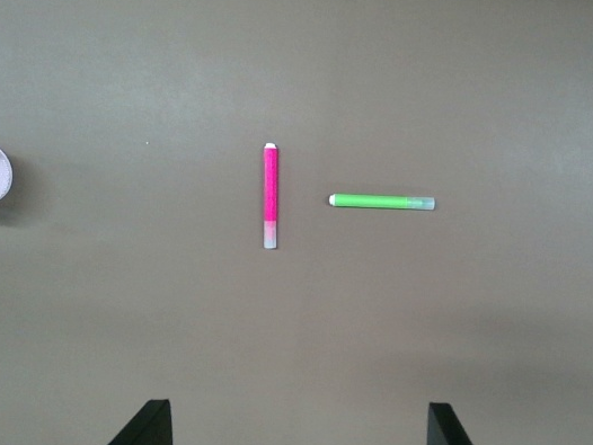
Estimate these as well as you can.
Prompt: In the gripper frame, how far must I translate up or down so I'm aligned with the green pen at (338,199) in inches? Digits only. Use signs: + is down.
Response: -3.3

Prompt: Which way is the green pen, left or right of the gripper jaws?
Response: right

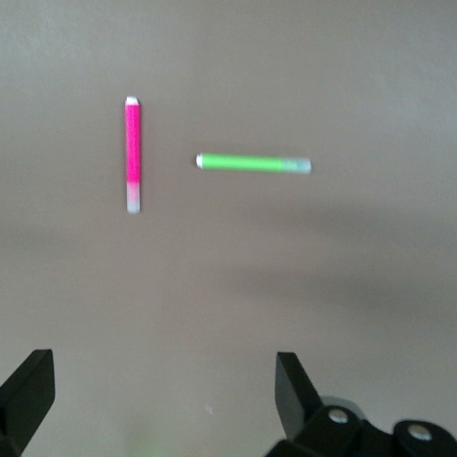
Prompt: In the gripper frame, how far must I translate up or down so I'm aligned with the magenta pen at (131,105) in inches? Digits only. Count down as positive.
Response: -6.4

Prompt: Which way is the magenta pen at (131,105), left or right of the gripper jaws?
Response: left

